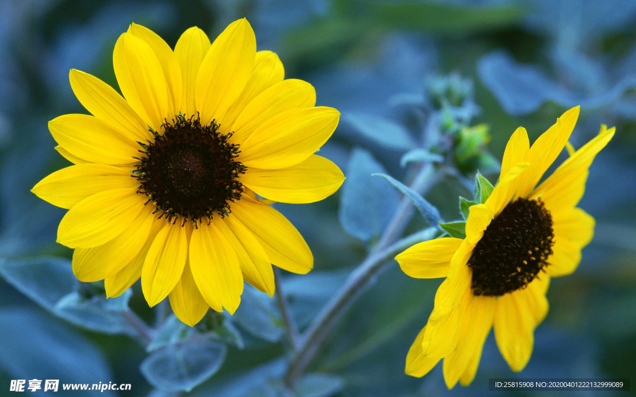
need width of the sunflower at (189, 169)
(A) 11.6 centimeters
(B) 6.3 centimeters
B

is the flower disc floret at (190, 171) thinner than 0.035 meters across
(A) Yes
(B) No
A

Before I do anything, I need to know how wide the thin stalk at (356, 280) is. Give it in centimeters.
0.4 centimeters

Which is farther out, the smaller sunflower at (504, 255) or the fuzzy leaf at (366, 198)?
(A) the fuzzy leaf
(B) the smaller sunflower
A

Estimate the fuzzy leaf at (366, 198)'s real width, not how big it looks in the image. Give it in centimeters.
1.5 centimeters

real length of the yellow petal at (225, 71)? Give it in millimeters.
23 millimeters

